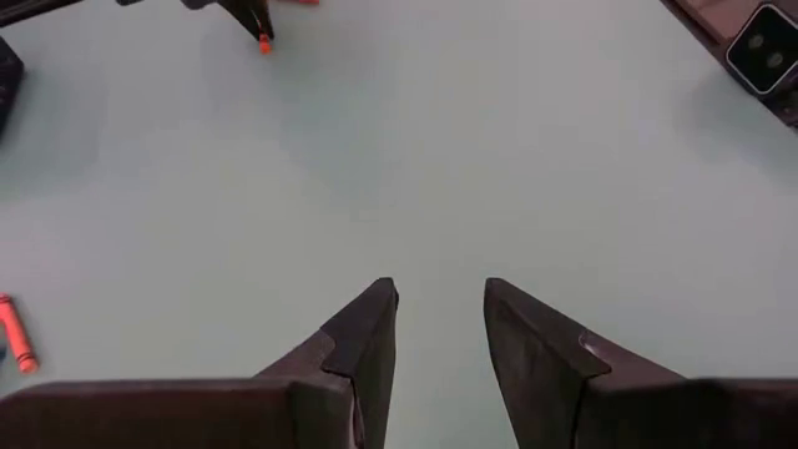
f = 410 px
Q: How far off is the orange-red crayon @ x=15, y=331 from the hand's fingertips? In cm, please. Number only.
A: 35.3
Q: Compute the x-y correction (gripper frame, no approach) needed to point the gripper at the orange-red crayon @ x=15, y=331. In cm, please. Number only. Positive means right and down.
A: [-29.6, 11.6]
